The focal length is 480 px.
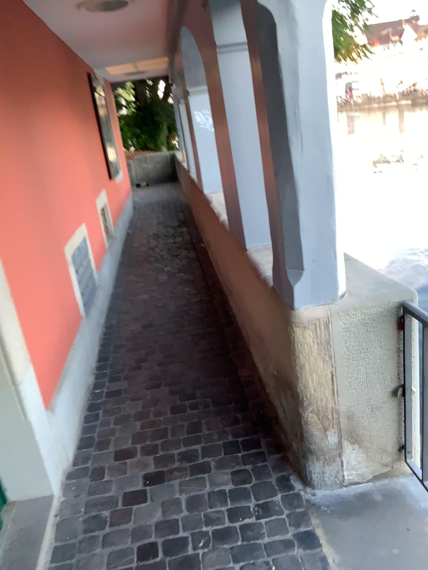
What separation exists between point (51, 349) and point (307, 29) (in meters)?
1.73

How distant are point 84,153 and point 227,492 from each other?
368 cm

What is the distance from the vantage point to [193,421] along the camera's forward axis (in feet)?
7.62

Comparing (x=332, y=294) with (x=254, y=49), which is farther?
(x=332, y=294)

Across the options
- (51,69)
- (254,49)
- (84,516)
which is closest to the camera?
(254,49)

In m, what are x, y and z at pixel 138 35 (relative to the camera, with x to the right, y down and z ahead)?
(-0.69, -2.23, 4.36)

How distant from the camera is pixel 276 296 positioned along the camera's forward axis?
165 centimetres

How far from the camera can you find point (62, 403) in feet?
7.60

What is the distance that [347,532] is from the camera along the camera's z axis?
5.37 feet

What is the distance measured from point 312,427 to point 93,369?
1.57m

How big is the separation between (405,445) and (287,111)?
1.31m

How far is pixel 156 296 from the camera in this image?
13.1 feet

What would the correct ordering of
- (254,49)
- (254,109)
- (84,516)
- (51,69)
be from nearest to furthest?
1. (254,49)
2. (254,109)
3. (84,516)
4. (51,69)

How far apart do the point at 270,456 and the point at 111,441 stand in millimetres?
756

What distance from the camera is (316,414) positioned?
1722mm

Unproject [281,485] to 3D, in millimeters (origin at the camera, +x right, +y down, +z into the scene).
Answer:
(266, 809, 1859)

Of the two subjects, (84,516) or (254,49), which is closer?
(254,49)

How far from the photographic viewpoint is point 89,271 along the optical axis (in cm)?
385

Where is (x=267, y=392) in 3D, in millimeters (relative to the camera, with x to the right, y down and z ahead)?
(231, 480, 2014)

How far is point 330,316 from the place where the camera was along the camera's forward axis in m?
1.61

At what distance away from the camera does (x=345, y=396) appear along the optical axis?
5.63 ft

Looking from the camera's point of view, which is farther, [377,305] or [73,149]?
[73,149]

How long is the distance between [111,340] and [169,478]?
4.78 ft
